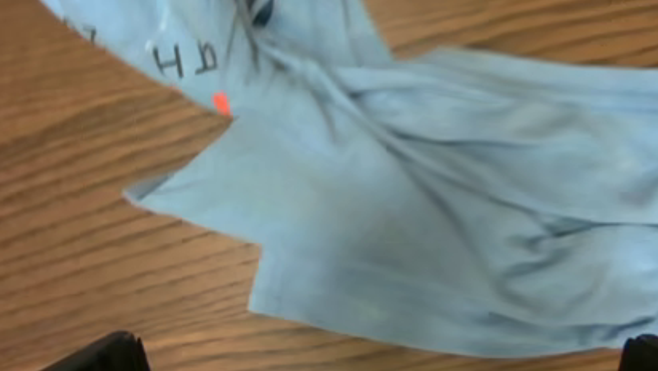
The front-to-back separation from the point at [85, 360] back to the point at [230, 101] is 17 cm.
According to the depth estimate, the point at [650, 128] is 24 cm from the camera.
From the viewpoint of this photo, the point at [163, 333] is 27 cm away.
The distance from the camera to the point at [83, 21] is 25 cm.
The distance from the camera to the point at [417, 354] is 26 cm.
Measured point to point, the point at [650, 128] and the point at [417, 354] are 16 cm apart.
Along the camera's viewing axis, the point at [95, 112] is 27 cm out.
